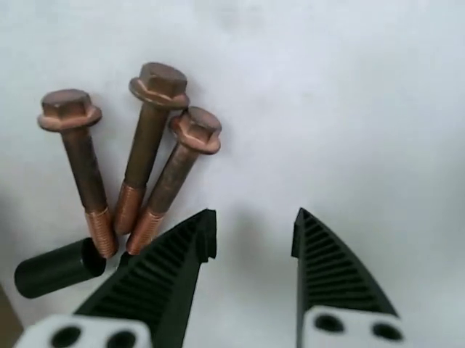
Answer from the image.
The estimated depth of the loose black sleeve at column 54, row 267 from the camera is 5.7 in.
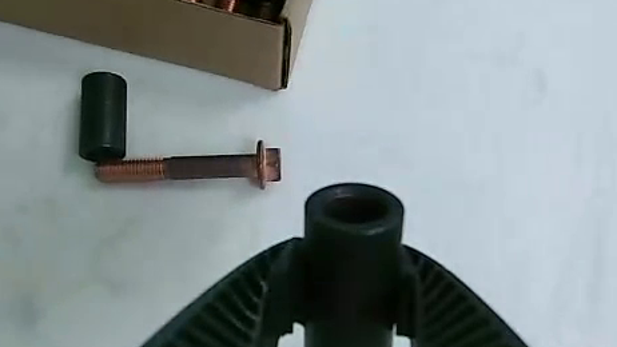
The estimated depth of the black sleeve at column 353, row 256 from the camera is 4.8 in.
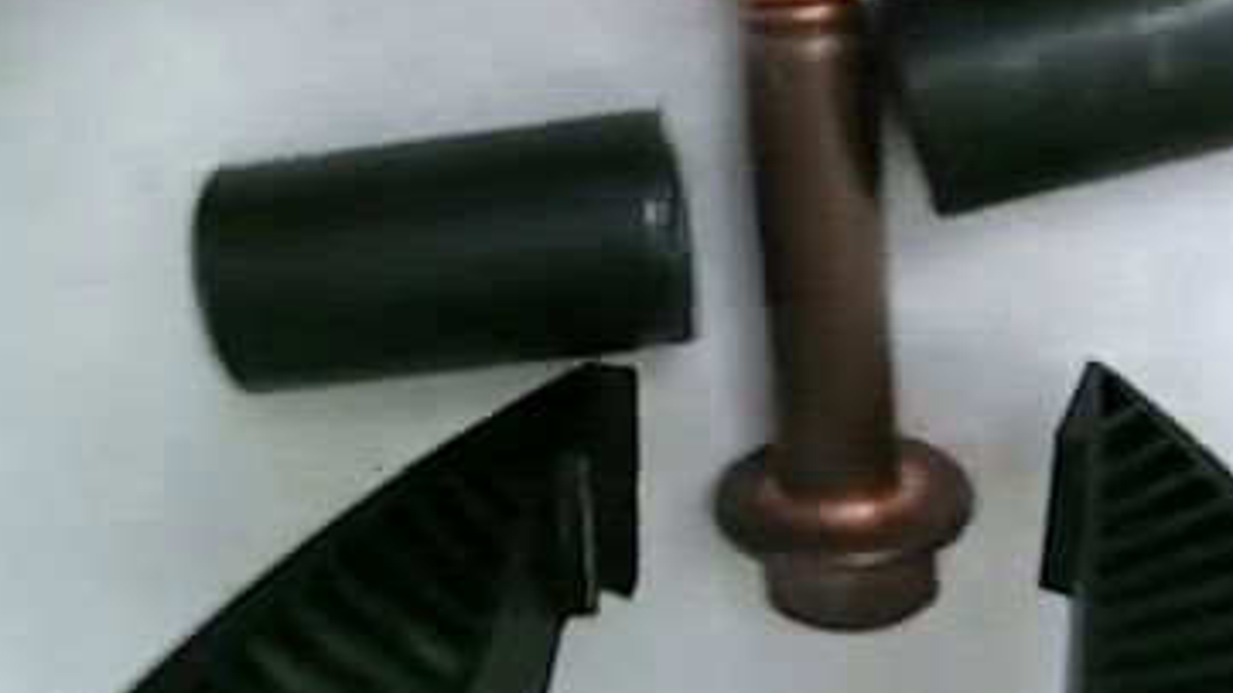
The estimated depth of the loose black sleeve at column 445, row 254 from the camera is 4.5 in.
